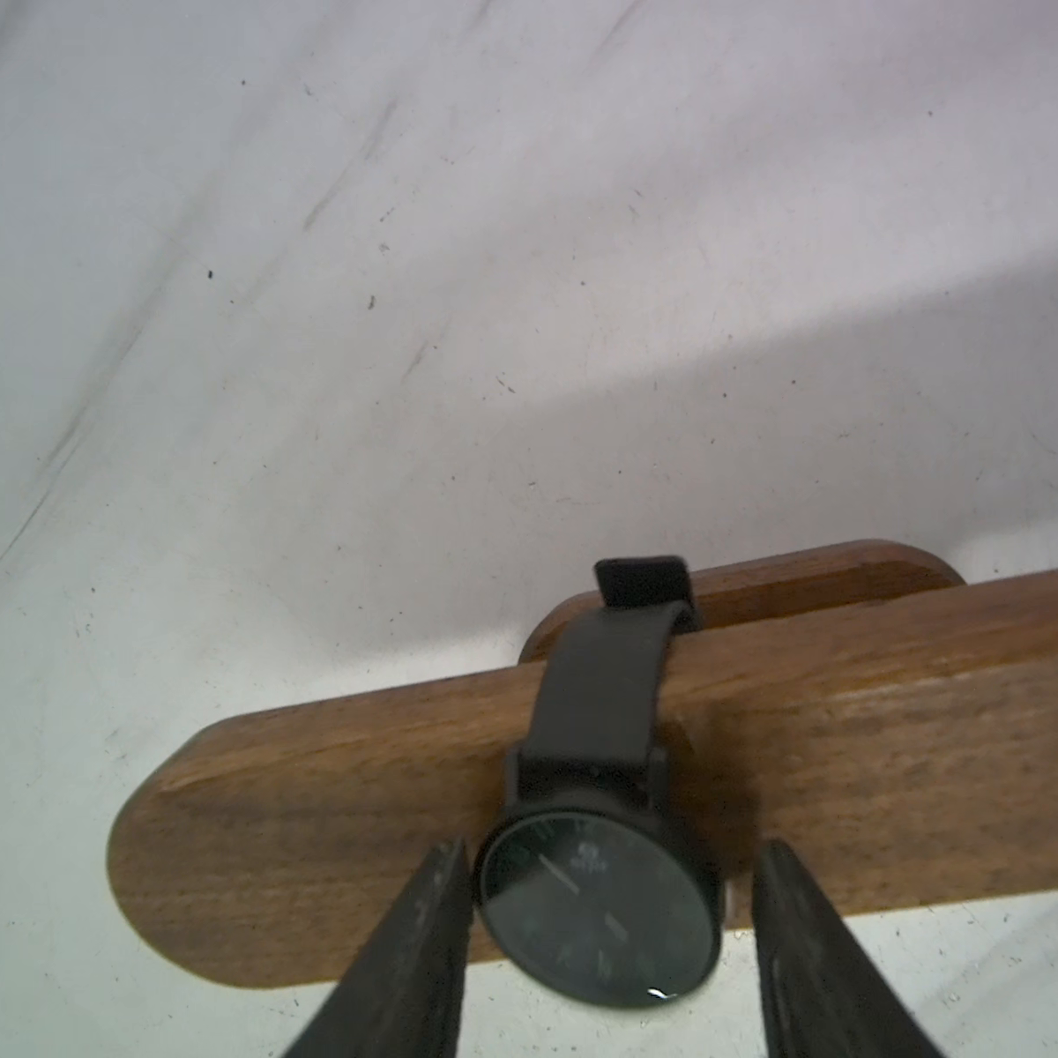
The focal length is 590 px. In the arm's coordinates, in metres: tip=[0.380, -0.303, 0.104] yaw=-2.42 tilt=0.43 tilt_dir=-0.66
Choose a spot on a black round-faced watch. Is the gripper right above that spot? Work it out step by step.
Black round-faced watch: at (596, 872)
Going straight down, the gripper lands at: (600, 867)
Gap right in the image: about 0.000 m
Gap up in the image: about 0.004 m
Image right, in the arm's axes = (cos(yaw), sin(yaw)) = (cos(-2.42), sin(-2.42)) = (-0.751, -0.661)
Image up, in the arm's axes = (-sin(yaw), cos(yaw)) = (0.661, -0.751)
Move = gap right * image right + gap up * image up = 0.000 * (-0.751, -0.661) + 0.004 * (0.661, -0.751) = (0.003, -0.003) m
Goal = tip + move = (0.380, -0.303) + (0.003, -0.003) = (0.383, -0.306) m
Length of the move = sqrt(0.003^2 + (-0.003)^2) = 0.004 m
Lined up (within 0.02 m)? 0.004 < 0.02, so yes
